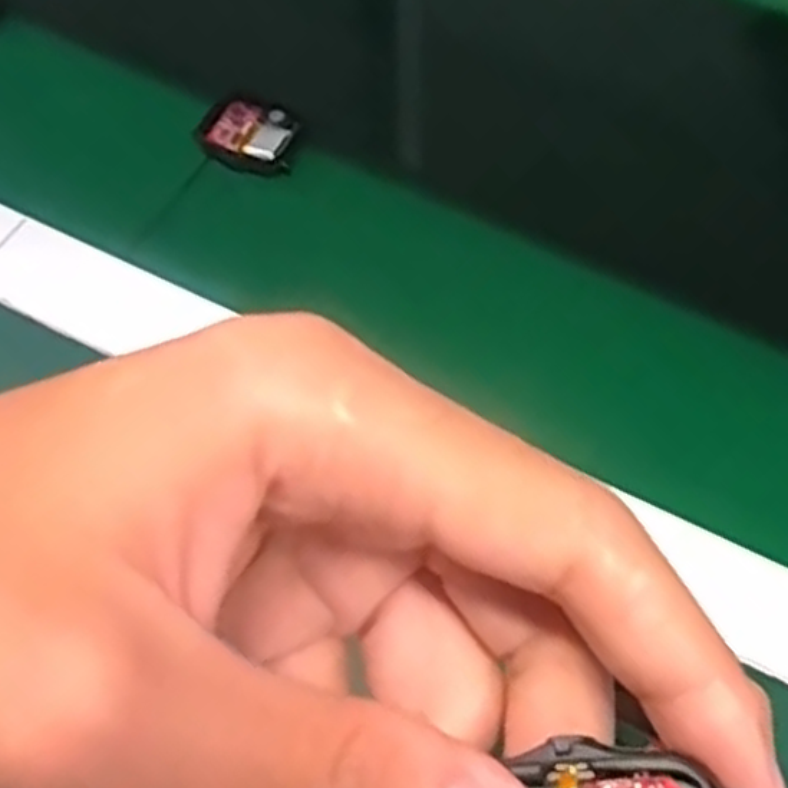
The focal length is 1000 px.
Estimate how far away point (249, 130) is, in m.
0.46
